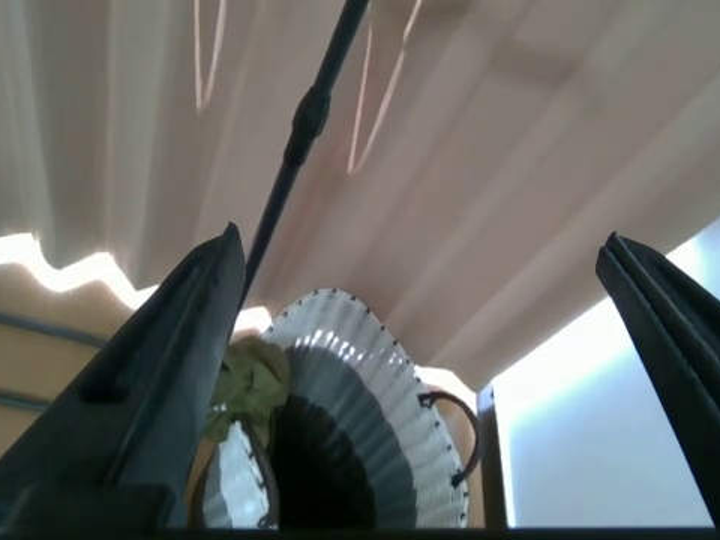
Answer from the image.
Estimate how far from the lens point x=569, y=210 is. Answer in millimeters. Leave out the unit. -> 902
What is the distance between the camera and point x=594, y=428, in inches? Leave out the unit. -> 38.2
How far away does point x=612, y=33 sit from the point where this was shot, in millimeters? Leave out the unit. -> 688
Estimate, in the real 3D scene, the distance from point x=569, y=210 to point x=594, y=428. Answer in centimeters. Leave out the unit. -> 45.5
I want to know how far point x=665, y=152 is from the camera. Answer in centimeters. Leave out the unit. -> 76.7
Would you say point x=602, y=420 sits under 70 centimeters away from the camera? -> No
